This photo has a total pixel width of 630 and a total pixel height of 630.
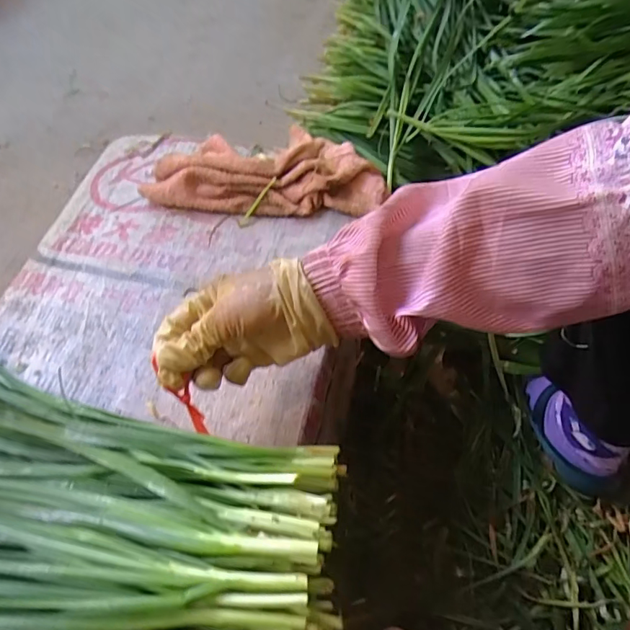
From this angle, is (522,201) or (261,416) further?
(261,416)

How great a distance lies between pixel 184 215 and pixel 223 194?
1.80 inches

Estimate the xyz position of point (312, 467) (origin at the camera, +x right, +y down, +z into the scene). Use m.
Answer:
(-0.002, 0.101, 0.317)

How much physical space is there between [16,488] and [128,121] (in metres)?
0.859

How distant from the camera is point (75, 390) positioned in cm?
41.3

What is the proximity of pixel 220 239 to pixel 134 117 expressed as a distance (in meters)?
0.660

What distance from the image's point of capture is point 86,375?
1.381 ft

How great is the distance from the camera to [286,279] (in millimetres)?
307

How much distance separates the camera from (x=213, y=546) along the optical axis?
0.808 ft

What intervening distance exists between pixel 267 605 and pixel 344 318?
16.8 centimetres

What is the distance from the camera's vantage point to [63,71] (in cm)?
103.9

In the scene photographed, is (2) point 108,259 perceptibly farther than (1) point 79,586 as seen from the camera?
Yes

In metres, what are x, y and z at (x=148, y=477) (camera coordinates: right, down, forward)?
(-0.099, 0.096, 0.284)

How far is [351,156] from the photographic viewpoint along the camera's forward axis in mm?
507

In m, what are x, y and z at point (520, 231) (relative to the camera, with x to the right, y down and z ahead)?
(0.117, -0.048, 0.274)

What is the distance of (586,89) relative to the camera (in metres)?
0.517

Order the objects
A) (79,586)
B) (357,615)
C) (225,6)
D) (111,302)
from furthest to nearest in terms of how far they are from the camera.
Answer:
(225,6) > (357,615) > (111,302) > (79,586)

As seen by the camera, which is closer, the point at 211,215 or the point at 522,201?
the point at 522,201

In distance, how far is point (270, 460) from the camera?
1.040 ft

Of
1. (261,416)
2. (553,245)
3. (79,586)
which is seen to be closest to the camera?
(79,586)

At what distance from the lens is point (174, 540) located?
25.1 cm

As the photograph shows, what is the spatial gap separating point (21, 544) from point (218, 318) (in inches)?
6.57

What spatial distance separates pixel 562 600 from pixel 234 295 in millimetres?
480
